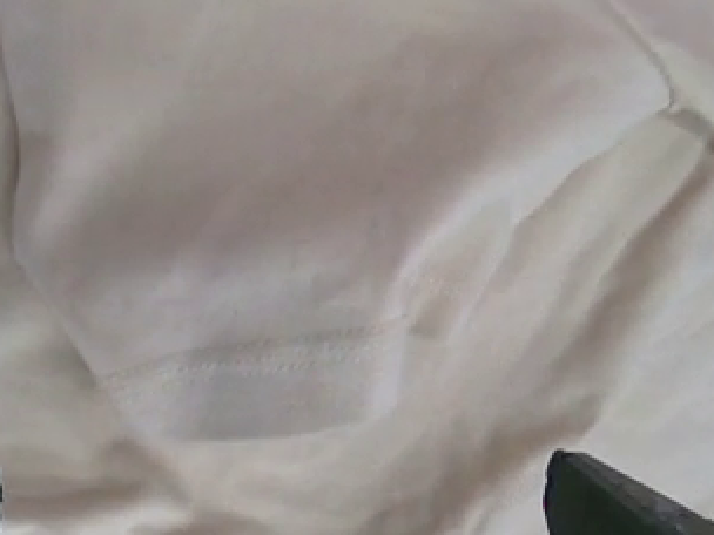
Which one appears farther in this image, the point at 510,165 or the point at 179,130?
the point at 510,165

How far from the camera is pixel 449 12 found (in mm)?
256

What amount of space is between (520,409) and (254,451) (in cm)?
9.7

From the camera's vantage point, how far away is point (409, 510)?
12.10 inches

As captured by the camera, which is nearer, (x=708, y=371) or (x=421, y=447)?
(x=421, y=447)

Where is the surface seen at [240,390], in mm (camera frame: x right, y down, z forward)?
(-30, 32, 228)

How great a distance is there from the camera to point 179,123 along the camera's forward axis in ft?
0.760

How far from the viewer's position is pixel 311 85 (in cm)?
24.4

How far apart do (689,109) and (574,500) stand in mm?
200

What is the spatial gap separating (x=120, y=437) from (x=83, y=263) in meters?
0.054

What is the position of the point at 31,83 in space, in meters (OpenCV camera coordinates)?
(-0.076, -0.042, 0.212)

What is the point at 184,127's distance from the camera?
0.763 ft

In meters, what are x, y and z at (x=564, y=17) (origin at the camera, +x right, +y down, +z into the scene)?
(0.057, -0.069, 0.271)

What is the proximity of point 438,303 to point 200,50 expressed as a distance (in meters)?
0.106

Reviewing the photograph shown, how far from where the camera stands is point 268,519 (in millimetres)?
283

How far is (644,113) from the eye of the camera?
29.2 centimetres

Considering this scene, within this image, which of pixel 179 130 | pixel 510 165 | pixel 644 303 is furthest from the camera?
pixel 644 303

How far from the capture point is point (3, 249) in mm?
221

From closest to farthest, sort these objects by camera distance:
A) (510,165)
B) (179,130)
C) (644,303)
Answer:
(179,130), (510,165), (644,303)

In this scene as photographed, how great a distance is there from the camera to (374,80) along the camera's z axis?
252mm

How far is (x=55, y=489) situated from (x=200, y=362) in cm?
6.1

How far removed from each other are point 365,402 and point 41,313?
0.283 feet

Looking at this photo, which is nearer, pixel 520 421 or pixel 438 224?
pixel 438 224
